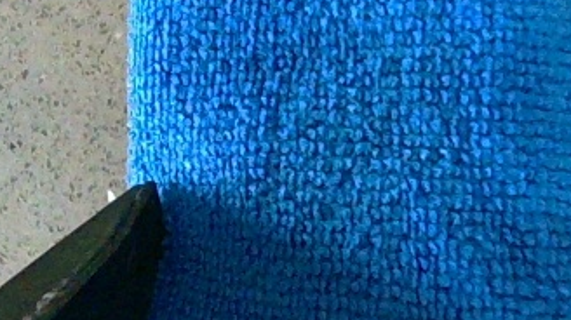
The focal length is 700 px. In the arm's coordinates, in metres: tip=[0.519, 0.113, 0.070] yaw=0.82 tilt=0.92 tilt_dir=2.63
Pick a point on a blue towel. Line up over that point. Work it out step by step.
Blue towel: pixel (389, 73)
Spot straight below the gripper: (430, 213)
Error right in the image ~ -0.002 m
Error up in the image ~ 0.015 m
Image right, in the arm's axes = (cos(yaw), sin(yaw)) = (cos(0.82), sin(0.82)) = (0.682, 0.731)
Image up, in the arm's axes = (-sin(yaw), cos(yaw)) = (-0.731, 0.682)
Move = error right * image right + error up * image up = -0.002 * (0.682, 0.731) + 0.015 * (-0.731, 0.682) = (-0.012, 0.009) m
Goal = tip + move = (0.519, 0.113) + (-0.012, 0.009) = (0.507, 0.122) m
Distance to move = sqrt((-0.012)**2 + 0.009**2) = 0.015 m
Lined up before the move (within 0.02 m)? 0.015 < 0.02, so yes
